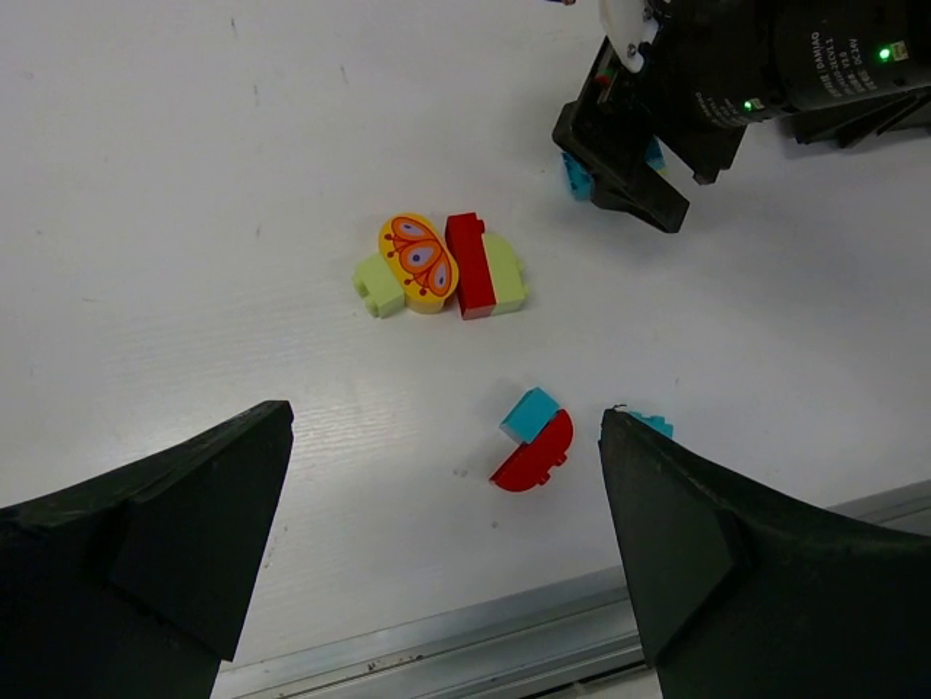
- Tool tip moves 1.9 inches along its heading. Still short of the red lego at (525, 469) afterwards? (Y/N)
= Y
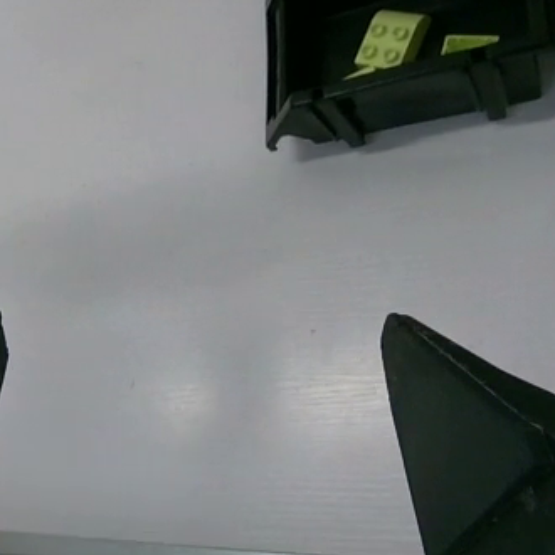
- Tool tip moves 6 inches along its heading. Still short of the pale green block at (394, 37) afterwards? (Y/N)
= Y
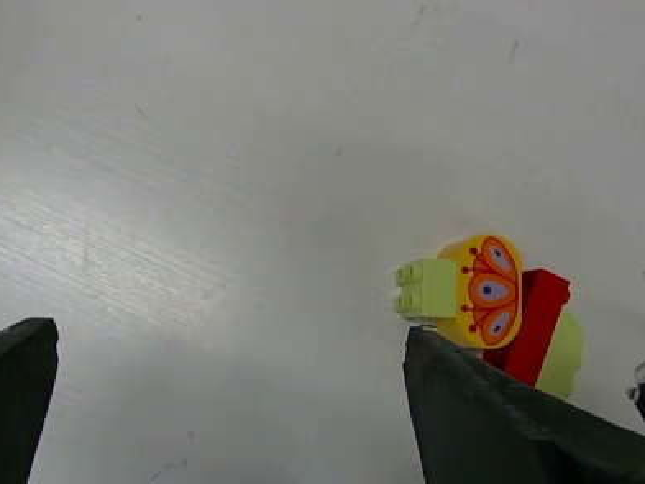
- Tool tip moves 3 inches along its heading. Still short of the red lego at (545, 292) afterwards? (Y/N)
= Y
